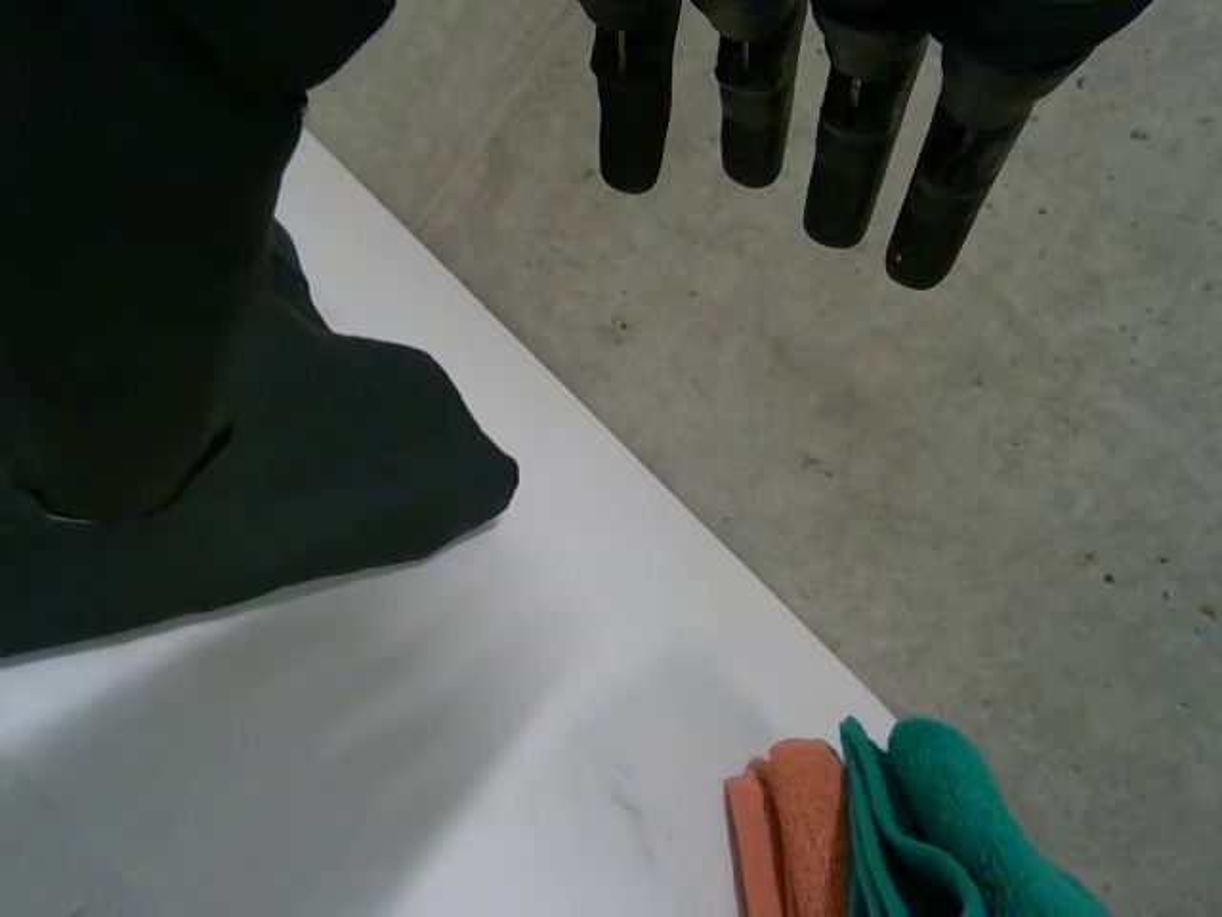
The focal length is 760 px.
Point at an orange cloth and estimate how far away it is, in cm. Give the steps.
Pixel: (787, 803)
Edges: (733, 834), (847, 825)
Span in the image = sqrt((847 - 733)^2 + (834 - 825)^2) = 114 px
Physical span: about 5.0 cm
Distance = focal length * physical span / span in the image = 760 * 5.0 / 114 = 33.3 cm
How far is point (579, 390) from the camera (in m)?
0.692
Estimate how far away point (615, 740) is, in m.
0.337
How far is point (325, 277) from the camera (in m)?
0.482
